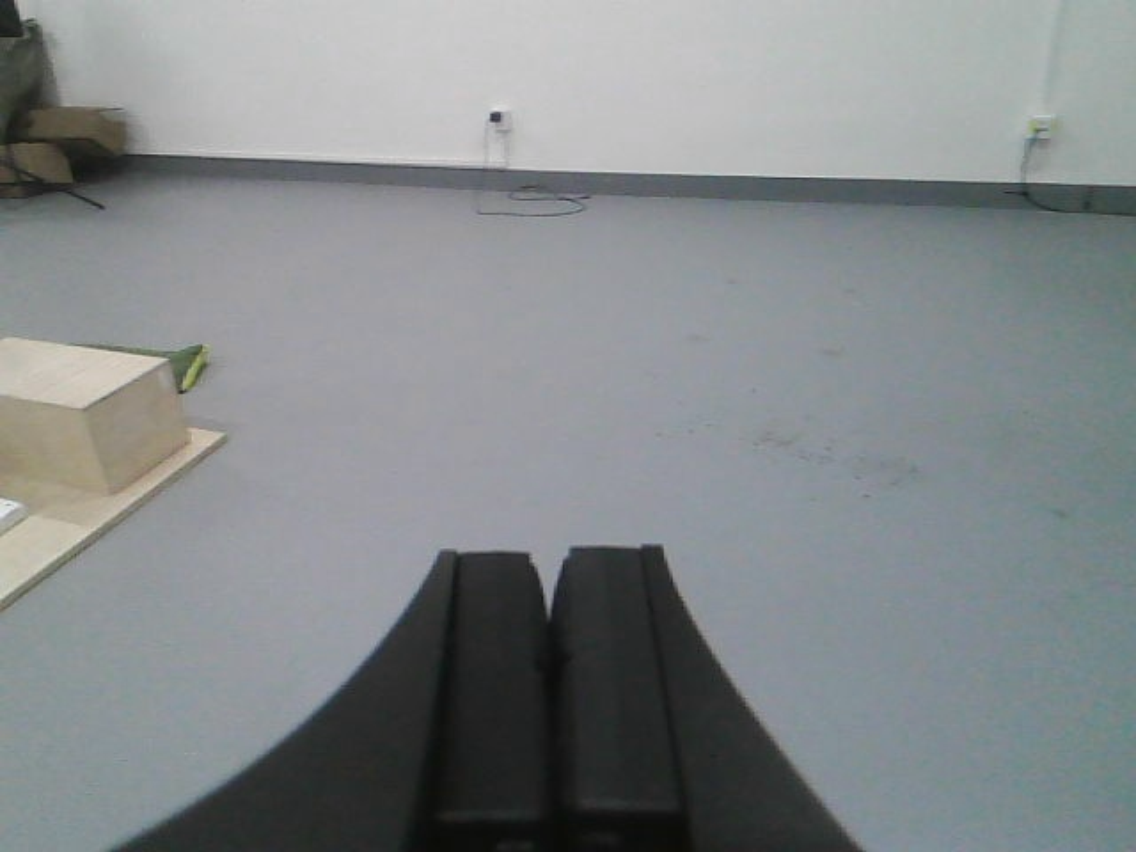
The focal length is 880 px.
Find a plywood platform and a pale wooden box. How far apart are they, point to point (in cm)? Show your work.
Plywood platform: at (68, 519), depth ~ 172.8 cm
Pale wooden box: at (89, 416), depth ~ 172.1 cm
Gap across the image ~ 20.6 cm
Depth gap = 172.8 - 172.1 = 0.7 cm
Distance = sqrt(gap across the image**2 + depth gap**2) = sqrt(20.6**2 + 0.7**2) = 20.6 cm
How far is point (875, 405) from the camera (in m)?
1.997
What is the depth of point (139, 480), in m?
1.840
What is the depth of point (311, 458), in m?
1.926
